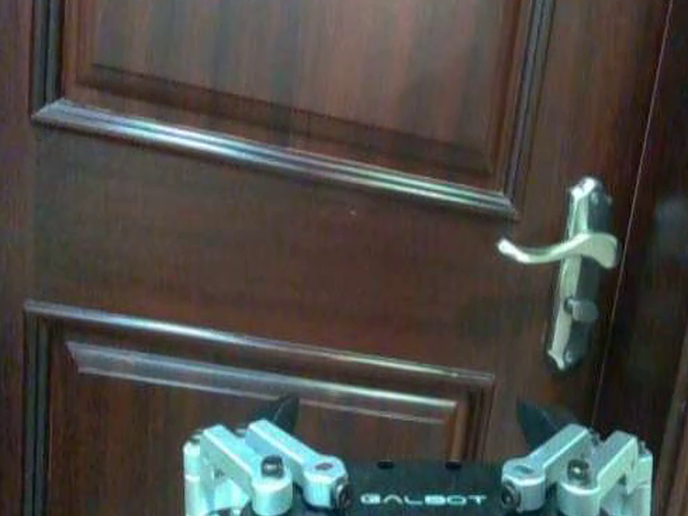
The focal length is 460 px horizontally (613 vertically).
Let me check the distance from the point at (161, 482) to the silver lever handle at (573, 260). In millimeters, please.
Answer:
about 464 mm
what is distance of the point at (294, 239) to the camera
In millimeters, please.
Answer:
about 470 mm
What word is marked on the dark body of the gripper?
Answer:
The word GALBOT
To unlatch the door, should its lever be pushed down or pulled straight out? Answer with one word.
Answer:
Down
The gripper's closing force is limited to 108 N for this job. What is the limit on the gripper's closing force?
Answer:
The closing force is limited to 108 N.
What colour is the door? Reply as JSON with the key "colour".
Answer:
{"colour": "brown"}
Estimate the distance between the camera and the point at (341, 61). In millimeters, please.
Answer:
about 447 mm
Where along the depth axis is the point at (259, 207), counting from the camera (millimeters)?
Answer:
about 465 mm
